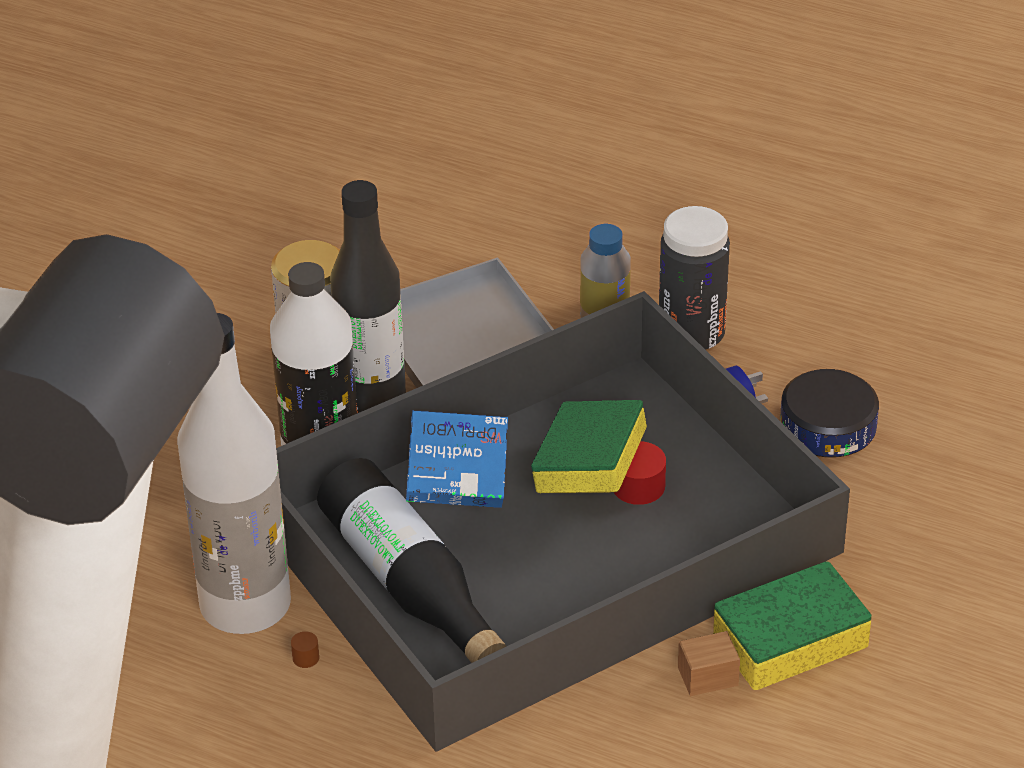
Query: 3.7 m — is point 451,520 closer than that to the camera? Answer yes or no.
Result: yes
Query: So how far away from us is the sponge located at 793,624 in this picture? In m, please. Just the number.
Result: 2.16
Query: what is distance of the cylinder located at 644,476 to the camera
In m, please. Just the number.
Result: 2.29
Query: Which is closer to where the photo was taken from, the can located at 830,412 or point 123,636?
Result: point 123,636
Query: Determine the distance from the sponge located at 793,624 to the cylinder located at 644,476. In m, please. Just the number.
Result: 0.21
